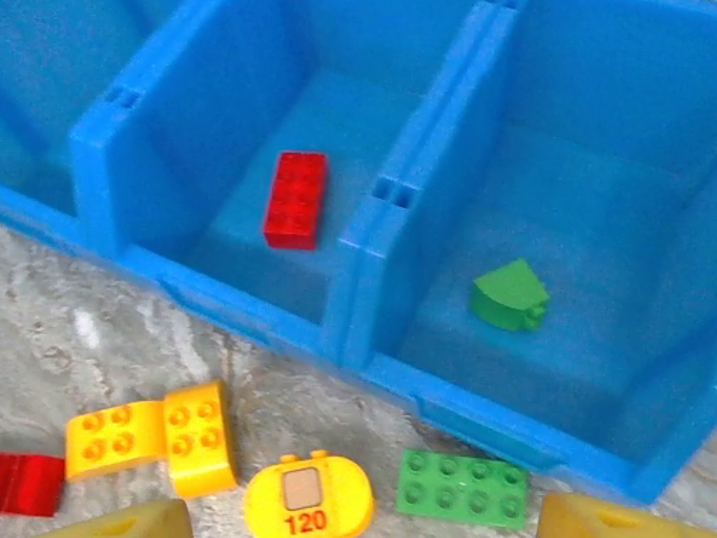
Ignore everything else; how wide is the yellow brick near (121, 437)?
Answer: Edge to edge, the yellow brick near (121, 437) spans 3.4 centimetres.
To grasp the green lego near (448, 487), what opening width is needed?
Answer: The green lego near (448, 487) is roughly 3.2 centimetres across.
length the yellow brick near (121, 437) please
Answer: Judging from the image, the yellow brick near (121, 437) is about 5.3 centimetres long.
Please, the length of the green lego near (448, 487)?
Answer: A ruler laid along the green lego near (448, 487) would read about 6.4 centimetres.
How far apart, point to point, are the green lego near (448, 487) and the yellow brick near (121, 437)?
Answer: Taking depth into account, the green lego near (448, 487) and the yellow brick near (121, 437) are 17.8 centimetres apart.
